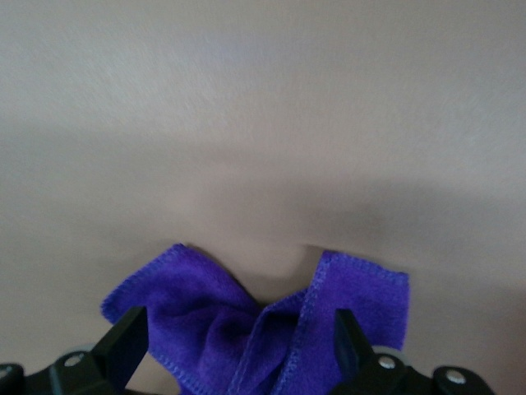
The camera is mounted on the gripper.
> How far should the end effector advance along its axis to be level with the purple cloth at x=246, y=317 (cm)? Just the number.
0.5
